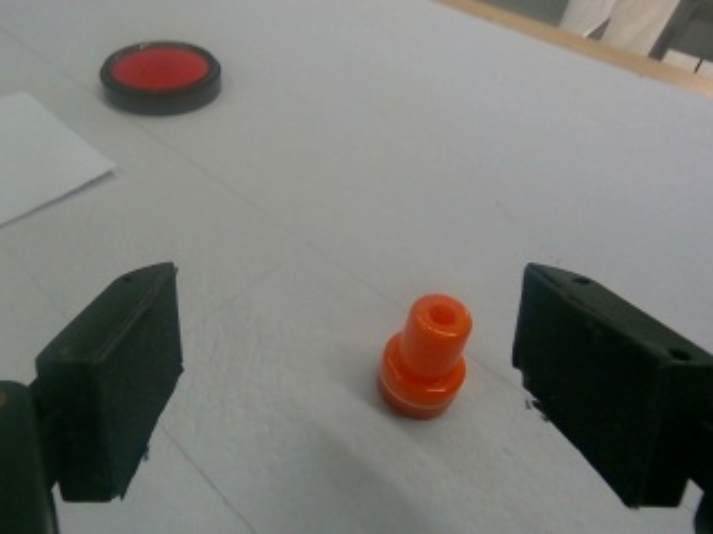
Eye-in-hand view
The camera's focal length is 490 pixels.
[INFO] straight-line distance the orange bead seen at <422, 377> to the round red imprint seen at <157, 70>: 23.1 cm
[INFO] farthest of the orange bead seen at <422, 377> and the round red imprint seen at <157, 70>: The round red imprint
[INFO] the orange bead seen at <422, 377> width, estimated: 2.3 cm
